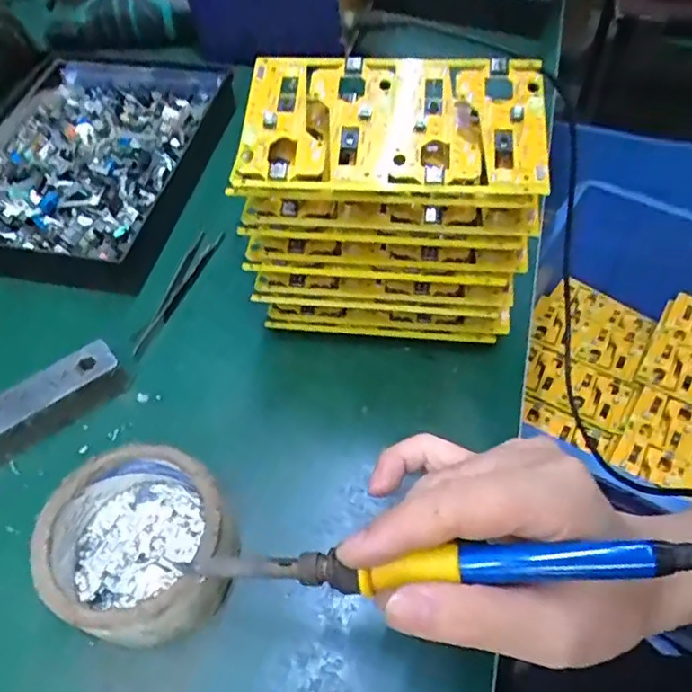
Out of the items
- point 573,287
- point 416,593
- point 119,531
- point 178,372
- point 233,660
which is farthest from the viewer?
point 573,287

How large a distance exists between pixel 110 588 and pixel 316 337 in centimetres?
18.0

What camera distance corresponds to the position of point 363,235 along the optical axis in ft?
1.015

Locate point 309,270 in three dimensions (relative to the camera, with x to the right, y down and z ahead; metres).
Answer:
(-0.020, -0.040, 0.335)

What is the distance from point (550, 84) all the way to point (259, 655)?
553 millimetres

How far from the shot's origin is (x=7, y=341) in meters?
0.418

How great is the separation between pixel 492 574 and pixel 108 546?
196mm

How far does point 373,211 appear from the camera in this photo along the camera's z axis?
0.998 ft

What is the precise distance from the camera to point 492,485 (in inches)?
9.12

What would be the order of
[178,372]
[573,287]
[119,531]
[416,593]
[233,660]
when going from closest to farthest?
[416,593] → [233,660] → [119,531] → [178,372] → [573,287]

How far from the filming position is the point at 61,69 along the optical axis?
20.95 inches

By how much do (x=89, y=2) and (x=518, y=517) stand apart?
0.609m

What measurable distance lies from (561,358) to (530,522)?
58.5 centimetres

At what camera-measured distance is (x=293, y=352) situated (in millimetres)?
396

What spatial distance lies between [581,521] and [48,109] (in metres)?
0.514

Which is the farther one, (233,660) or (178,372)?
(178,372)

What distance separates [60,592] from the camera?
27.0 cm

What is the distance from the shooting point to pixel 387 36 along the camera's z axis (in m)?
0.604

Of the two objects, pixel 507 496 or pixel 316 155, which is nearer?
pixel 507 496

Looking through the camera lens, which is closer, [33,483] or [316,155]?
[316,155]

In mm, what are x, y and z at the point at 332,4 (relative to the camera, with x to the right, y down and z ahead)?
(-12, -291, 531)

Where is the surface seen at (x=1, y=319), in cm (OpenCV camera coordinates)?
(-23.7, -1.8, 42.9)

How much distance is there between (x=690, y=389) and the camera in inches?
28.37
